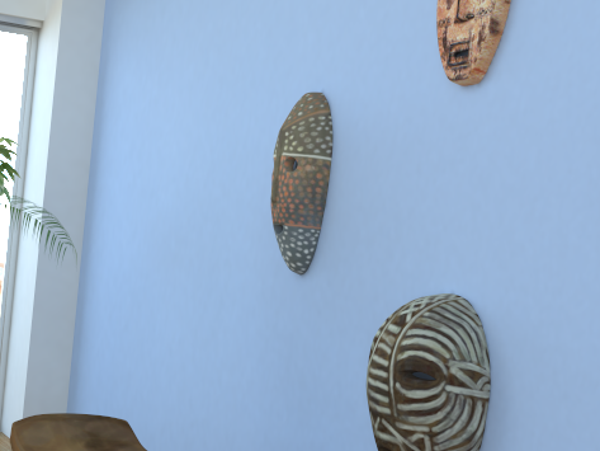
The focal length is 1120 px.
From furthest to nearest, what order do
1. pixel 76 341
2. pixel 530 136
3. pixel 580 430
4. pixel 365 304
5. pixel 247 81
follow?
1. pixel 76 341
2. pixel 247 81
3. pixel 365 304
4. pixel 530 136
5. pixel 580 430

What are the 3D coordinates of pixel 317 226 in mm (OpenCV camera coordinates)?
(52, 4, 3229)

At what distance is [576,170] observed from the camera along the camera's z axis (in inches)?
89.4

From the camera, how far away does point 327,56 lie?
3.29m

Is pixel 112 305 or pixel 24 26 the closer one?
pixel 112 305

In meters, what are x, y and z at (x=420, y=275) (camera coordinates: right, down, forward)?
(0.30, 0.12, 2.75)

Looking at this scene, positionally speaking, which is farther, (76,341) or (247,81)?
(76,341)

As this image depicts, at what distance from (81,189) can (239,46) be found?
1.71 meters

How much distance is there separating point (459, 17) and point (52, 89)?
3.07m

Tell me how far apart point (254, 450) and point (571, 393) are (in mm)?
1485

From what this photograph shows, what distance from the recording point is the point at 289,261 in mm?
3281

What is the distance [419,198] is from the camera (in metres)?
2.79

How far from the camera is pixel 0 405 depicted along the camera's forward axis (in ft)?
18.3

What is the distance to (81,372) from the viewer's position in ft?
16.9

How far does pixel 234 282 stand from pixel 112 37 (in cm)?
191

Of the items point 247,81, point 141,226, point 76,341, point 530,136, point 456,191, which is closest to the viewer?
point 530,136

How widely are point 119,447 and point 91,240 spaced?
2288 mm

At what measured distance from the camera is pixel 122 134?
4.94 metres

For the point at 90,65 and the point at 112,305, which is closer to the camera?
the point at 112,305

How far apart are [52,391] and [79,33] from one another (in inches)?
65.6

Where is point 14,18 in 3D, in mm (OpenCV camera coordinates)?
(-1371, -996, 5499)

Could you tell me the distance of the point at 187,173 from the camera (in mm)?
4213

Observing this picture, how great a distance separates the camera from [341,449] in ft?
9.90
